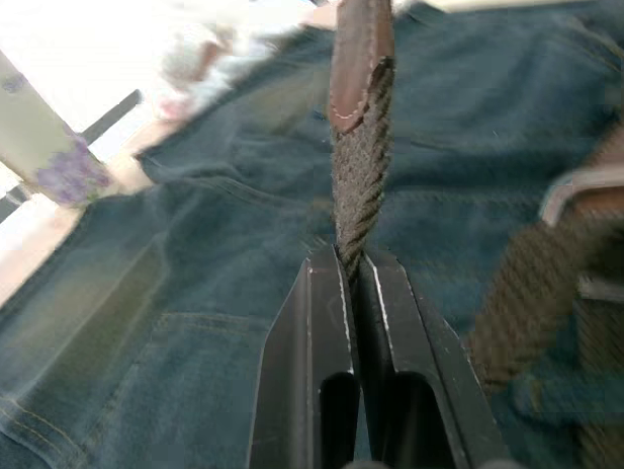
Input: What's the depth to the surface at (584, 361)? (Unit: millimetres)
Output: 114 mm
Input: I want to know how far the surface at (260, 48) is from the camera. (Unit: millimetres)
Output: 501 mm
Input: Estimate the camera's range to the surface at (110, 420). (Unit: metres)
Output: 0.201 m
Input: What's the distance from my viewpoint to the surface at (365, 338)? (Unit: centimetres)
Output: 7.1 cm
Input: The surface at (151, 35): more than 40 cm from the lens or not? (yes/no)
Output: yes
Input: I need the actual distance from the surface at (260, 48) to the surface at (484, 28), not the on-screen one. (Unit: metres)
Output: 0.286 m
